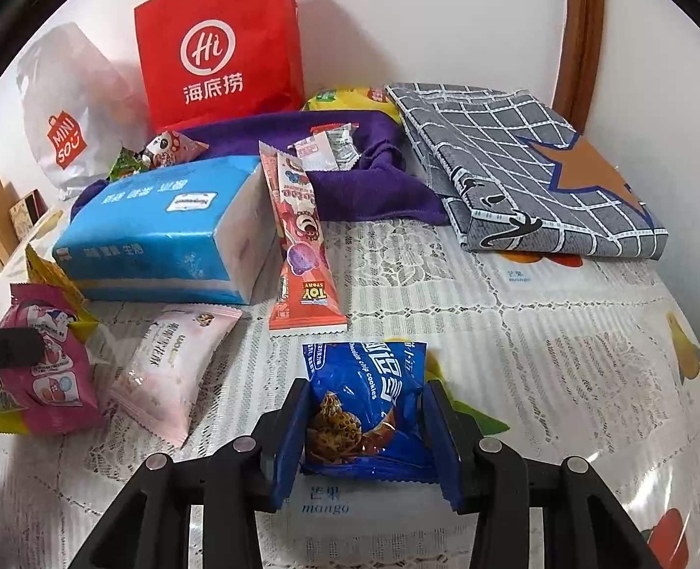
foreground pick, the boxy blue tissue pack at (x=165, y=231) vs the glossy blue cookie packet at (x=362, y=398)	the glossy blue cookie packet
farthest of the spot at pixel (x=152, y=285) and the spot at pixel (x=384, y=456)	the spot at pixel (x=152, y=285)
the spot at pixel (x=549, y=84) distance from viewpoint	15 inches
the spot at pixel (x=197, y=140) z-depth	14 inches
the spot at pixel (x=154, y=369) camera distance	5 inches
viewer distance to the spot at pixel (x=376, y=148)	9 inches
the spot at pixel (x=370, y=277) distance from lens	7 inches
